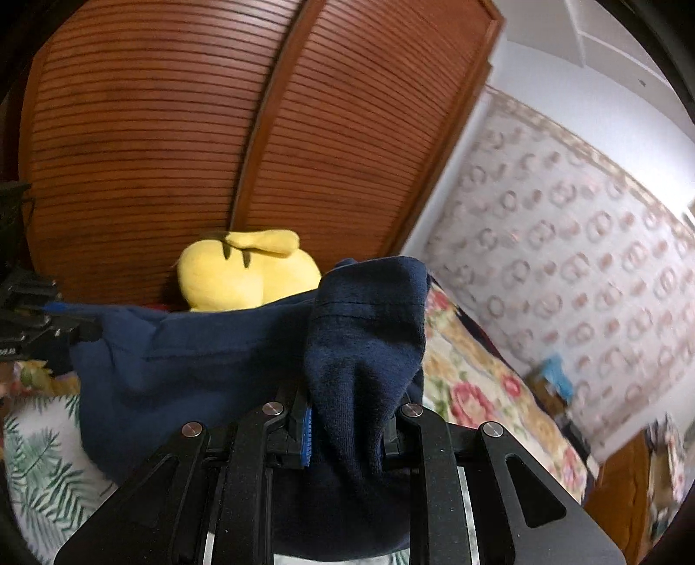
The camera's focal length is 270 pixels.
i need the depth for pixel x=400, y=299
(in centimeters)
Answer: 9.1
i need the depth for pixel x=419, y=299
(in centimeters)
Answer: 9.0
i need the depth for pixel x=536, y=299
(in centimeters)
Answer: 142.5
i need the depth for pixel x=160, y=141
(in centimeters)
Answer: 44.8
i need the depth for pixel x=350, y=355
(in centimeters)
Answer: 8.5
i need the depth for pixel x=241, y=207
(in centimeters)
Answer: 68.2
